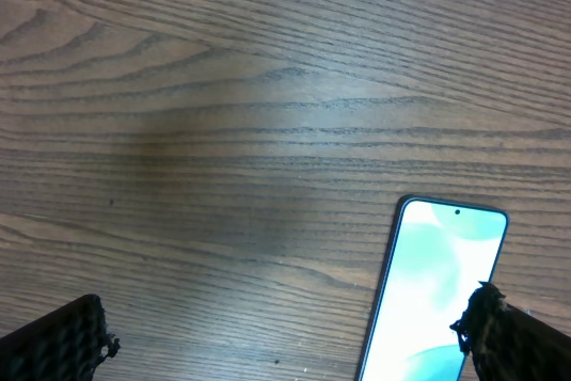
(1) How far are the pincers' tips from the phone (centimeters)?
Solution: 17.5
